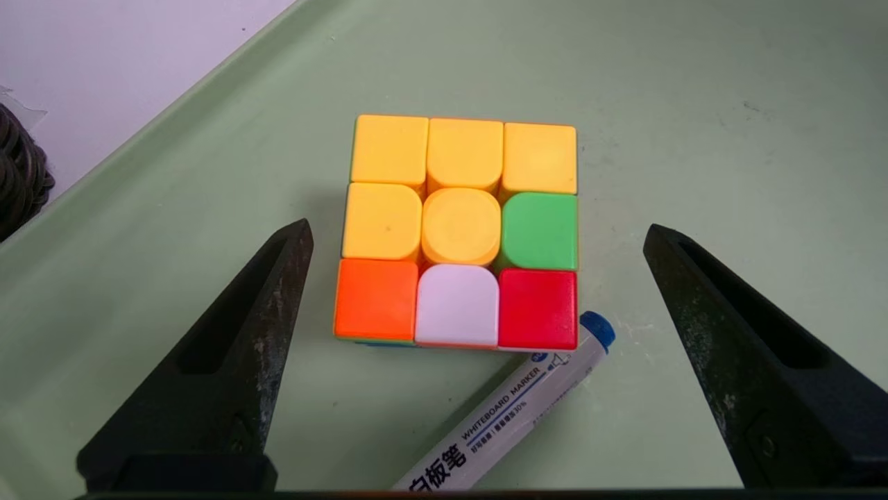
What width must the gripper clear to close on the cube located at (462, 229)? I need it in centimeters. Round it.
Approximately 2 cm
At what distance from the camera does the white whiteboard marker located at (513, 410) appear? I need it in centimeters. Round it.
Approximately 13 cm
